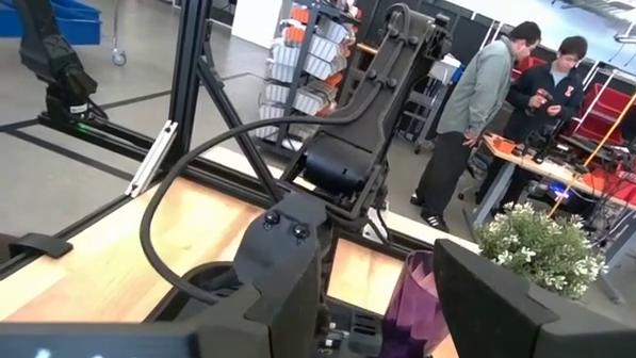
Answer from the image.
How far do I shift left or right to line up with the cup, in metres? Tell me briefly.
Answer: Close to 0.070 m right.
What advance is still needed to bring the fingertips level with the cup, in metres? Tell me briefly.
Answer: 0.224 m in the pointing direction.
